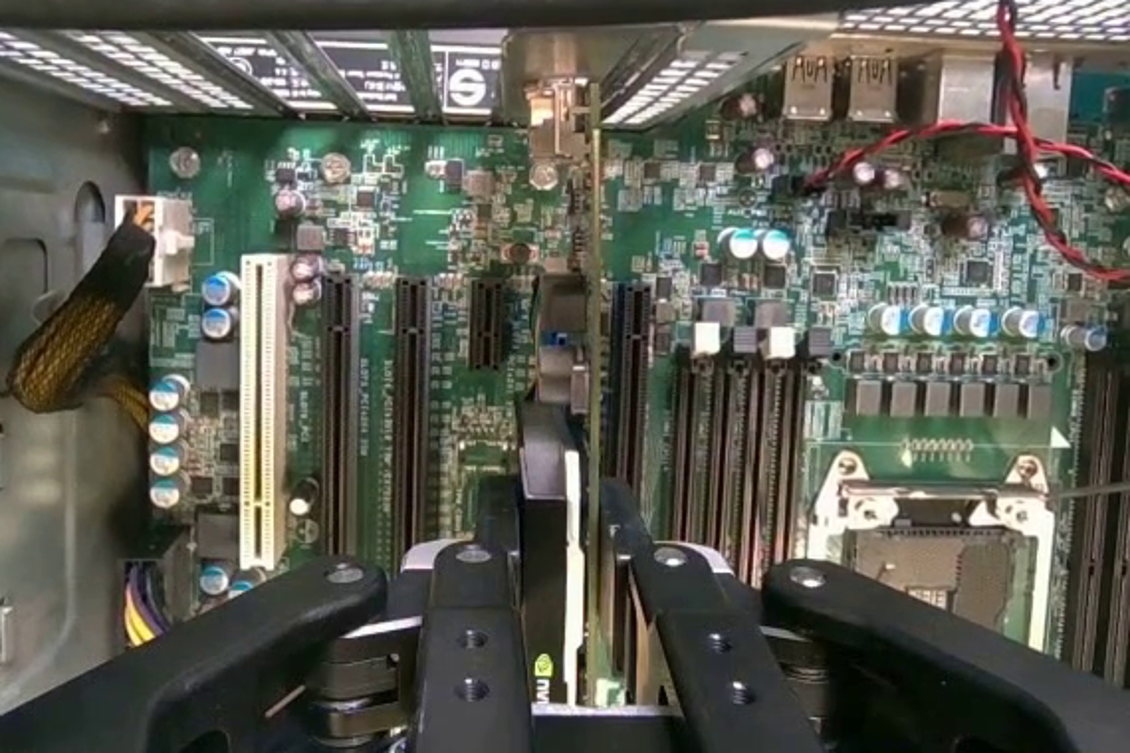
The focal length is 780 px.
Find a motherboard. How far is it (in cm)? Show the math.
Location: (849, 367)
Opposite edges: (151, 346), (1104, 390)
Size in the image = sqrt((1104 - 151)**2 + (390 - 346)**2) = 954 px
Actual size ~ 28.1 cm
Distance from the camera = focal length * actual size / size in the image = 780 * 28.1 / 954 = 23.0 cm
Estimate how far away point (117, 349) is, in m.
0.212
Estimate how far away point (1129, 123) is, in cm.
22.8
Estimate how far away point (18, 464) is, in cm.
17.4
